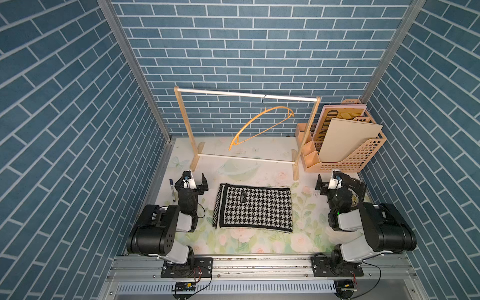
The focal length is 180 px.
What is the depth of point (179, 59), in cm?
87.7
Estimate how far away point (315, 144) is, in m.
1.102
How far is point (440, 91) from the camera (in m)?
0.639
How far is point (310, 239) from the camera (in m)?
0.838
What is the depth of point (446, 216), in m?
0.619
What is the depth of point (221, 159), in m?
1.120
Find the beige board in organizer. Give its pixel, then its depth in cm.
(345, 135), 93.8 cm
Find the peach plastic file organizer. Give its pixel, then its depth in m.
(345, 141), 0.956 m
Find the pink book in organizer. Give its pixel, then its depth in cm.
(329, 112), 97.2 cm
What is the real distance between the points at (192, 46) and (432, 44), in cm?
94.8
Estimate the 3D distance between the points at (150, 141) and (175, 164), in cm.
19.2
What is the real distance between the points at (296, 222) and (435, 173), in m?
0.556
